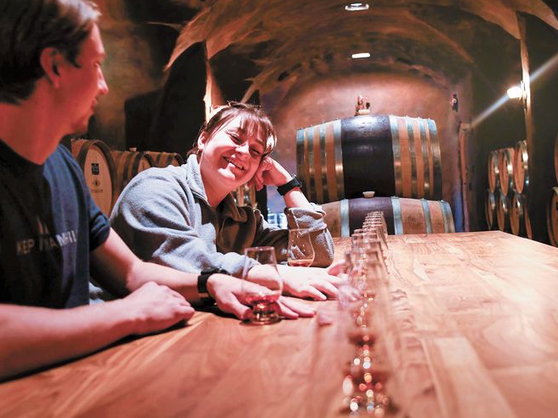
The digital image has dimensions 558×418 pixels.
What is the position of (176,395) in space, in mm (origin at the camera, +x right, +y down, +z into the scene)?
(-154, 280, 837)

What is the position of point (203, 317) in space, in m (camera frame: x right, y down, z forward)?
(-0.19, 0.27, 1.41)

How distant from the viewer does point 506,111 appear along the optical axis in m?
8.87

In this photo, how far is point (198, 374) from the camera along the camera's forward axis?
0.93 meters

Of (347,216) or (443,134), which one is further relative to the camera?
(443,134)

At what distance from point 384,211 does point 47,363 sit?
3.70 meters

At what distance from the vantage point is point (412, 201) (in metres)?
4.53

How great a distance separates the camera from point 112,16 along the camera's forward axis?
5.14 metres

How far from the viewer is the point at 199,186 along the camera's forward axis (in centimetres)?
191

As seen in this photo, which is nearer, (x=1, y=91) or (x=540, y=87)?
(x=1, y=91)

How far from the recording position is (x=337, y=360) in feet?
3.23

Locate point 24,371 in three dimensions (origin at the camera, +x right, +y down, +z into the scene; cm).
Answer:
(-44, 28, 95)

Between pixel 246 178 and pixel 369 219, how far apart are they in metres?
0.83

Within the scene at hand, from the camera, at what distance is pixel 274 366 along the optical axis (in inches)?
38.0

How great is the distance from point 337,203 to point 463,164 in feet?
22.1

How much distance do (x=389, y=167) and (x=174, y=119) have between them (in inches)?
126

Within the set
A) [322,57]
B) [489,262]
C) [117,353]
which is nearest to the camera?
[117,353]

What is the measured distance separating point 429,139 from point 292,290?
3.47 m

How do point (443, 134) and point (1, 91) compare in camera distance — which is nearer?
point (1, 91)

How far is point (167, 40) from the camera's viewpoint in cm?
596

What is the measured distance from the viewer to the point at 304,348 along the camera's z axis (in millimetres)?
1078

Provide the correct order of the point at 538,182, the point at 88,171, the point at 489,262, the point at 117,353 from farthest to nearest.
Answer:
the point at 538,182 > the point at 88,171 > the point at 489,262 > the point at 117,353

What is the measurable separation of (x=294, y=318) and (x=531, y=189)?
6033 millimetres
